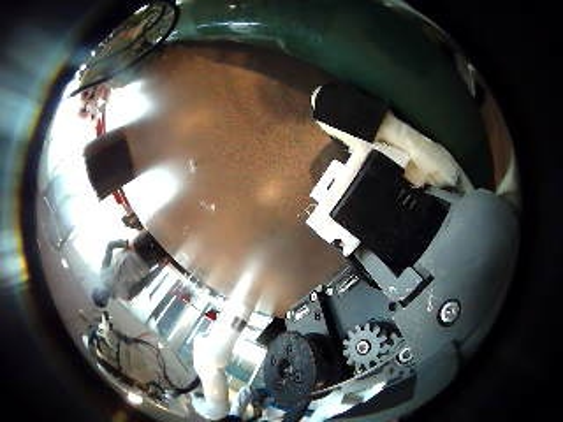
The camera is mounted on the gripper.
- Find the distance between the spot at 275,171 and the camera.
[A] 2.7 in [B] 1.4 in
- [A] 2.7 in
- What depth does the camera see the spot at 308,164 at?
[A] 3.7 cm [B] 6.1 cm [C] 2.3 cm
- [B] 6.1 cm
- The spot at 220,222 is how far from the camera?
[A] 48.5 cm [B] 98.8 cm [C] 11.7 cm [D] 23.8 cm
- [C] 11.7 cm
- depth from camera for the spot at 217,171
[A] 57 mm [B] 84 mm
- [B] 84 mm
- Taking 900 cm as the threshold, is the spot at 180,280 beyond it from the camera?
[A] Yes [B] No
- [B] No
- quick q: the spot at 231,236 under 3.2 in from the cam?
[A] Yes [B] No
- [B] No
